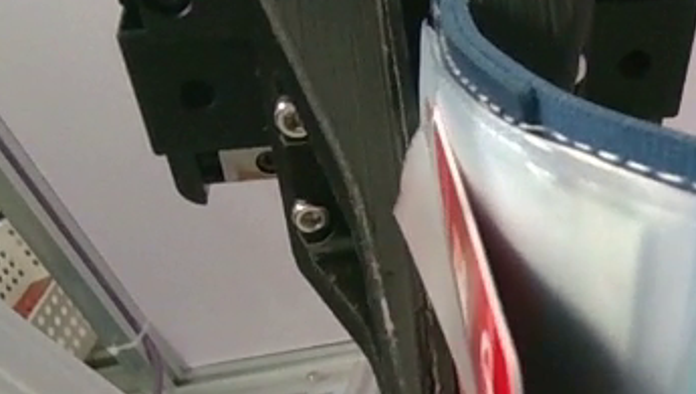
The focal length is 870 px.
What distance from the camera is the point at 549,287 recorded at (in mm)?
74

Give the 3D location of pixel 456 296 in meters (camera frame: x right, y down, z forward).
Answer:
(0.011, 0.010, 0.084)

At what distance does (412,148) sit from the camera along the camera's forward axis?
107 millimetres

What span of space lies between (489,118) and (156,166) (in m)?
0.657

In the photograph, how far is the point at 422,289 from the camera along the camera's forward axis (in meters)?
0.108

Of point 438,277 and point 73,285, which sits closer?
point 438,277

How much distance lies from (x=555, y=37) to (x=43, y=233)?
2.267 feet

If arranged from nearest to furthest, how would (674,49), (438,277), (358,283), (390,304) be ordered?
(438,277) → (390,304) → (358,283) → (674,49)

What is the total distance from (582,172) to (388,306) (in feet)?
0.159

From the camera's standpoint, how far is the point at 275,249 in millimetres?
729

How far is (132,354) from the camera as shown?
81.1 cm

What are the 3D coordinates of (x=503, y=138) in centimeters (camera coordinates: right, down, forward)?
(1.4, -0.5, 7.5)

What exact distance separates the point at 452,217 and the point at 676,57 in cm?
10.4

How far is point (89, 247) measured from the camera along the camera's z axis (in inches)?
30.52

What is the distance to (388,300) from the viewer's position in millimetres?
111

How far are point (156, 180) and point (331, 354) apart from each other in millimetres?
205

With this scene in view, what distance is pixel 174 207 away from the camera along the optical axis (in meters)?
0.731

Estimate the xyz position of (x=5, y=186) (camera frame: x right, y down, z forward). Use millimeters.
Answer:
(-267, -5, 739)

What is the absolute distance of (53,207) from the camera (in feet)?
2.478

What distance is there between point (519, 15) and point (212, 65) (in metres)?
0.057

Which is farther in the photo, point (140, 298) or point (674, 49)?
point (140, 298)

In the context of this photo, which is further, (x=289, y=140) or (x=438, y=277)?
(x=289, y=140)

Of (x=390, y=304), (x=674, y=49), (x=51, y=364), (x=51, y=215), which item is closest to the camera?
(x=390, y=304)
